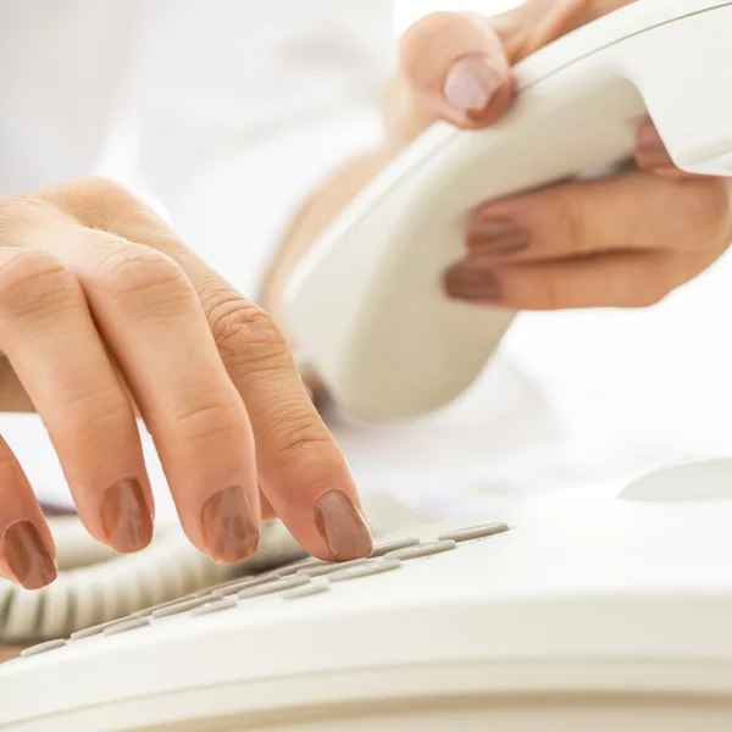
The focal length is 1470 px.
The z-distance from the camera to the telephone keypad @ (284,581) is 263 millimeters.
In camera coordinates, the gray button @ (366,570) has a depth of 250 millimeters.
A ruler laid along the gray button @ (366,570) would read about 13 millimeters.
